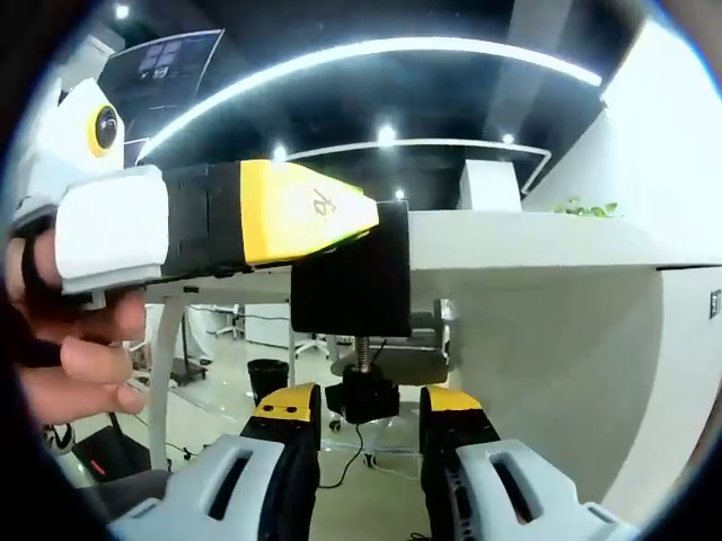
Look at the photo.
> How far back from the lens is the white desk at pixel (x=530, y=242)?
around 0.084 m
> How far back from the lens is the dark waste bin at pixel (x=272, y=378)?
around 1.190 m
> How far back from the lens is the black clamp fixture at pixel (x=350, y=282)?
around 0.092 m
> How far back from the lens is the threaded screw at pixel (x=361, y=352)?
around 0.106 m
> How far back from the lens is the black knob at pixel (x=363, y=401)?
around 0.093 m
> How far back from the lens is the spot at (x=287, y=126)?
around 2.682 m
